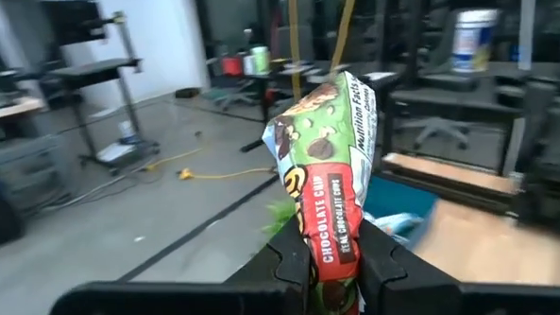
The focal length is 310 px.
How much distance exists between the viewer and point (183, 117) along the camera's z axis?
4508 millimetres

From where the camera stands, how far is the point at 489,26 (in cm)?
110.0

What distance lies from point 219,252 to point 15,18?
2.97 metres

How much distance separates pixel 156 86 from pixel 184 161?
2.33 metres

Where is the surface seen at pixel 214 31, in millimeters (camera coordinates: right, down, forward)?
(-1001, -1927, 4743)

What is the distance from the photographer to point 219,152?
129.00 inches

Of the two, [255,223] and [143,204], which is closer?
[255,223]

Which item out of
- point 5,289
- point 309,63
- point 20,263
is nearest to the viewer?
point 5,289

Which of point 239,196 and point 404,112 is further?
point 239,196

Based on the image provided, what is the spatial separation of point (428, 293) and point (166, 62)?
5.41 meters

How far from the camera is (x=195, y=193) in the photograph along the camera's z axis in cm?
255.4

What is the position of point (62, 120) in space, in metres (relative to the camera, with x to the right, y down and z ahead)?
(-2.736, -0.462, 3.861)

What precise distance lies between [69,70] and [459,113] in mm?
3094

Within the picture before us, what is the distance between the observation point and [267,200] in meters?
2.37

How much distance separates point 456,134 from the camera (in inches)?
116.95

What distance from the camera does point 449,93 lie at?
1000 millimetres

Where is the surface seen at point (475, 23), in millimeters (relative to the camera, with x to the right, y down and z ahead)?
(729, -500, 1131)

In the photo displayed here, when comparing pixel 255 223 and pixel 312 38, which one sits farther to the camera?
pixel 312 38

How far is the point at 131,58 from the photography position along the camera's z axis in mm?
2962

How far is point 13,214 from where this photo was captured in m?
2.13

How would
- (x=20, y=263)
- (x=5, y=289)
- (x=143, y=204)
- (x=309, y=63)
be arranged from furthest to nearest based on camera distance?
1. (x=309, y=63)
2. (x=143, y=204)
3. (x=20, y=263)
4. (x=5, y=289)

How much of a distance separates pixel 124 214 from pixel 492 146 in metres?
3.22

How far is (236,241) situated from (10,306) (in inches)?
48.44
